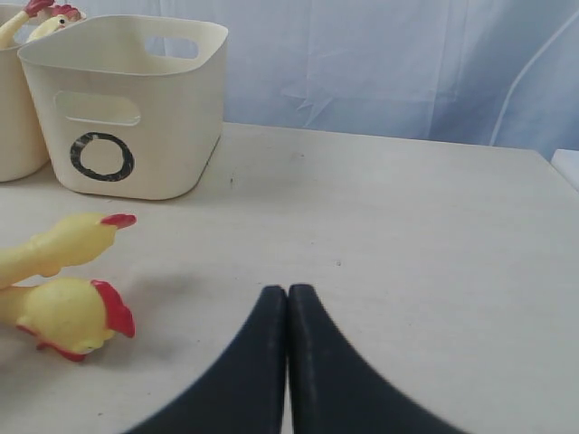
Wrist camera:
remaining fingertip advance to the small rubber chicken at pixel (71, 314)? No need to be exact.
150 millimeters.
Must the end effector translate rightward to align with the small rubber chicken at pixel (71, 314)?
Nope.
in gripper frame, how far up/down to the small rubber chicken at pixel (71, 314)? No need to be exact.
Down by 102 millimeters.
